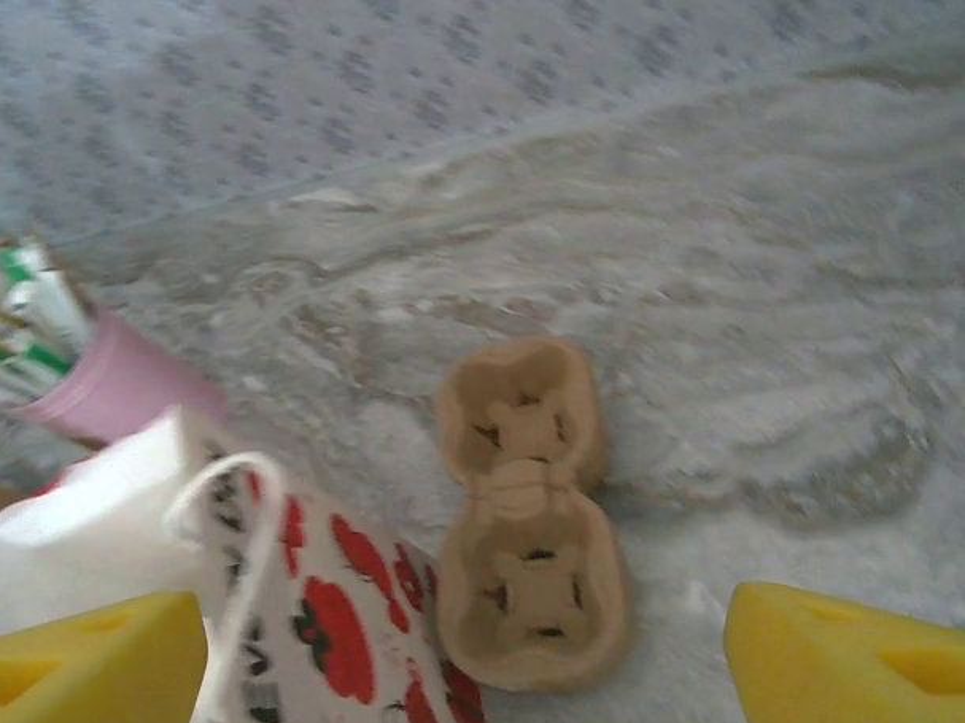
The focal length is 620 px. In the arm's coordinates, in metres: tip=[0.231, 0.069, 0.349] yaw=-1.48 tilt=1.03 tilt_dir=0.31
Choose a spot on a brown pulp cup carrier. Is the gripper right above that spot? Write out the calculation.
Brown pulp cup carrier: at (528, 526)
Where the gripper would land: (660, 721)
Offset right in the image ≈ -0.054 m
Offset up in the image ≈ 0.103 m
Image right, in the arm's axes = (cos(yaw), sin(yaw)) = (cos(-1.48), sin(-1.48)) = (0.091, -0.996)
Image up, in the arm's axes = (-sin(yaw), cos(yaw)) = (0.996, 0.091)
Move = offset right * image right + offset up * image up = -0.054 * (0.091, -0.996) + 0.103 * (0.996, 0.091) = (0.098, 0.063) m
New position = tip + move = (0.231, 0.069) + (0.098, 0.063) = (0.329, 0.132) m
Distance to move = sqrt(0.098^2 + 0.063^2) = 0.117 m
Lined up (within 0.02 m)? 0.117 >= 0.02, so no
